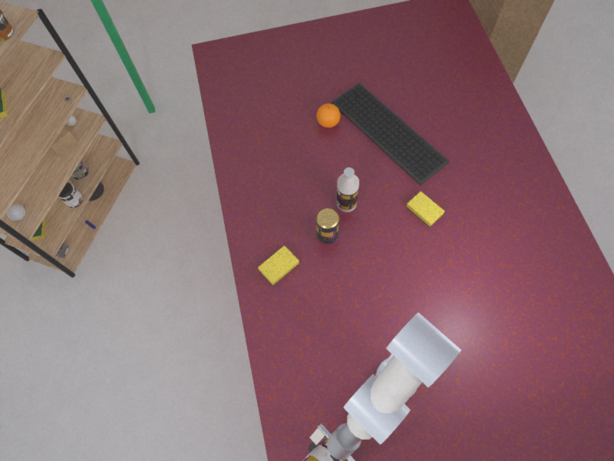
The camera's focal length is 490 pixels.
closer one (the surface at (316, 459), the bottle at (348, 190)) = The surface at (316, 459).
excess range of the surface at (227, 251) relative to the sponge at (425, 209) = 0.72 metres.
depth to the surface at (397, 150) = 1.62 metres.
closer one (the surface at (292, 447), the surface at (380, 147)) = The surface at (292, 447).
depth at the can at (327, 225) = 1.40 metres.
